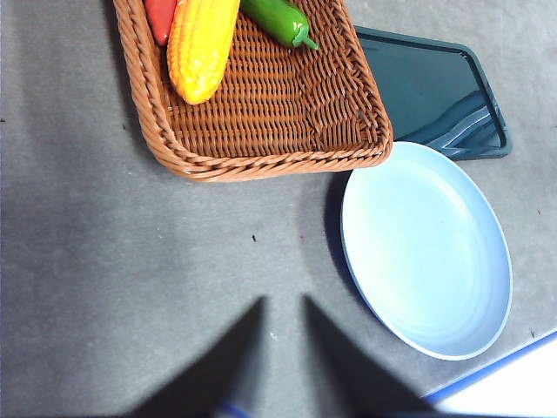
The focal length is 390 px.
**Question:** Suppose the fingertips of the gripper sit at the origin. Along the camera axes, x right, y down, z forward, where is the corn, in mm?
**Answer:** [-59, -162, 161]

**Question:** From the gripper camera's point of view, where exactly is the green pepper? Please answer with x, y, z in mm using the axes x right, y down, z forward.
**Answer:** [-5, -167, 346]

